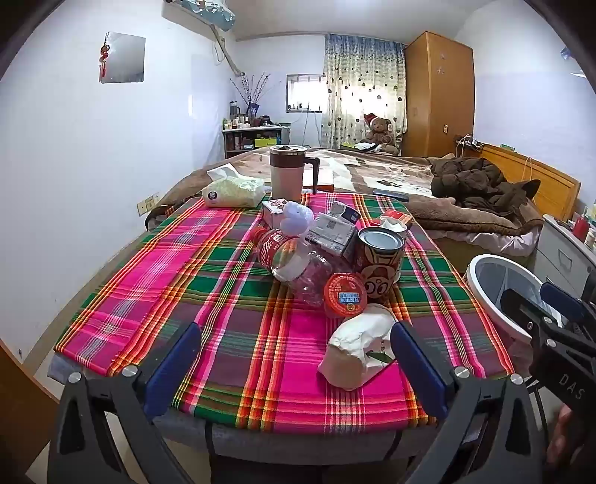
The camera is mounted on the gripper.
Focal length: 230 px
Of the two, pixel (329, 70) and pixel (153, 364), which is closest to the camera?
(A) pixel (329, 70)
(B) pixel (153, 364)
B

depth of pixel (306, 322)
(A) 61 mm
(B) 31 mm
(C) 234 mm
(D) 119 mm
C

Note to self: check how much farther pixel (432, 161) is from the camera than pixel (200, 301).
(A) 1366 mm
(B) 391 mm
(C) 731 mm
A

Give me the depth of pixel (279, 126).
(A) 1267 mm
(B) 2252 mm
B

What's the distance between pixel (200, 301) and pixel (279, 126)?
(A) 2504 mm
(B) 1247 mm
A

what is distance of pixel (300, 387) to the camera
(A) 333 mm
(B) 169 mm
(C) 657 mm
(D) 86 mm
B

